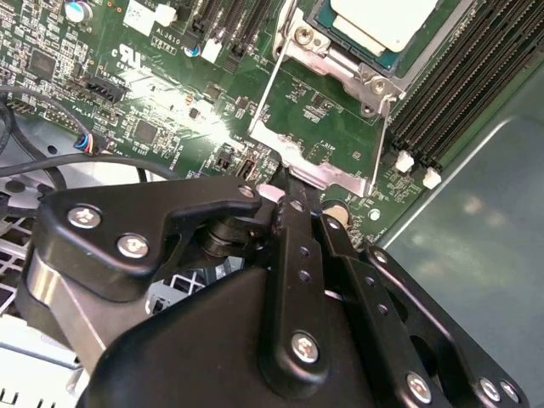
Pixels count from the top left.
Q: The spot at (523, 264): more than 30 cm from the lens or not? Format: JSON
A: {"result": false}
Q: Measure the spot at (123, 291) to the spot at (12, 121), straight line. In cm, please. Round it. Format: JSON
A: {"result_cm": 17}
Q: From the viewpoint of this shot, is the spot at (427, 110) under 7.6 cm away? Format: JSON
A: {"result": false}
Q: How much distance lies between the spot at (523, 264) and the spot at (156, 60), point to point? In cm, please. Round it. Format: JSON
A: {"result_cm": 20}
Q: 4 cm — is the spot at (211, 302) closer than that to the camera? Format: JSON
A: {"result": false}
Q: What's the additional depth of the spot at (12, 121) compared with the spot at (123, 291)? In cm, please. Round it. Format: JSON
A: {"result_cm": 12}
